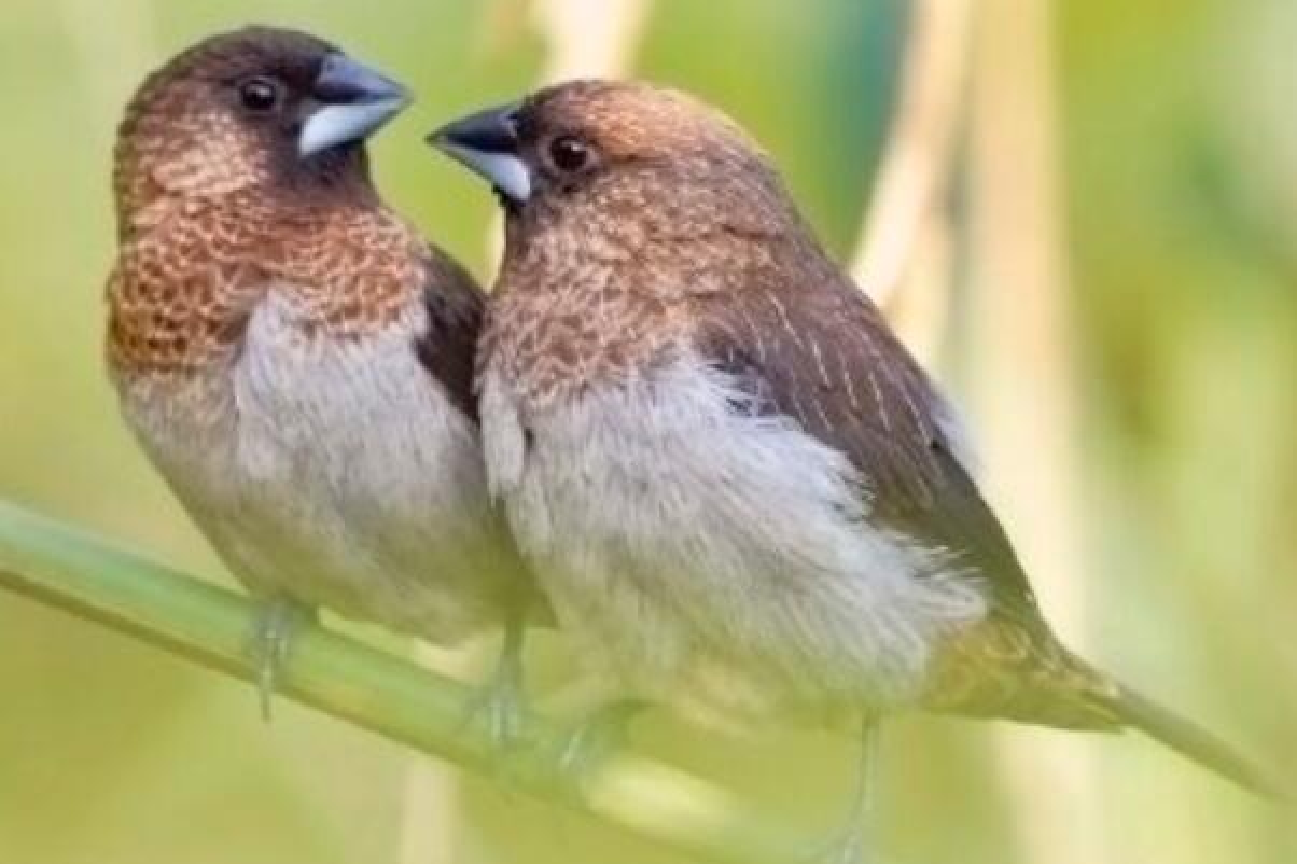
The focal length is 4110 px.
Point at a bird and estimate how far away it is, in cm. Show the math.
Pixel: (740, 449)
Opposite edges: (475, 113), (1244, 785)
Span in pixels = √((1244 - 475)² + (785 - 113)²) = 1021 px
Physical span ≈ 10.2 cm
Distance = focal length × physical span / span in pixels = 4110 × 10.2 / 1021 = 41.1 cm
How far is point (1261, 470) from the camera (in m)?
0.352
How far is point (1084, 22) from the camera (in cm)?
37.1
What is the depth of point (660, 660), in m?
0.397
